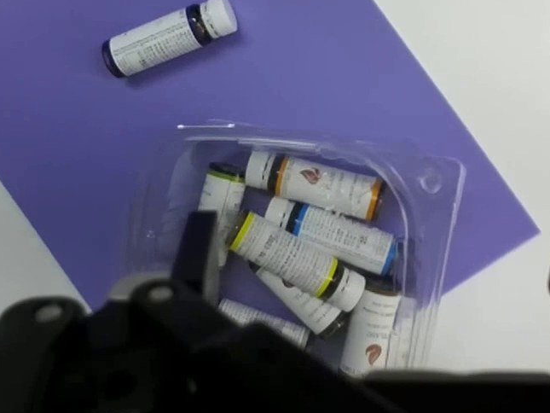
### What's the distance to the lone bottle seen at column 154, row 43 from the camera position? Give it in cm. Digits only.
35.4

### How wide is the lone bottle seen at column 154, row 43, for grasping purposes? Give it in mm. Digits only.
24

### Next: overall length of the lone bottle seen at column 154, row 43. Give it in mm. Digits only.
80

